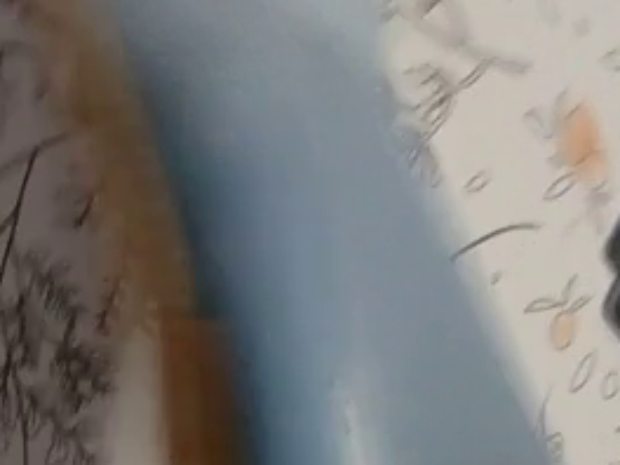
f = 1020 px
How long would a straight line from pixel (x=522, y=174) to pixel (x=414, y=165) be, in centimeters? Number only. 3
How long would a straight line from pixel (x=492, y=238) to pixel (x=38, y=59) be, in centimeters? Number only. 10
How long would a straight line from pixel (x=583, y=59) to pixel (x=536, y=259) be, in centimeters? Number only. 5
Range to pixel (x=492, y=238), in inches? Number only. 8
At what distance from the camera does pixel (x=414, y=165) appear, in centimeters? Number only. 19
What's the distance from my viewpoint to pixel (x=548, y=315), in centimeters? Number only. 22
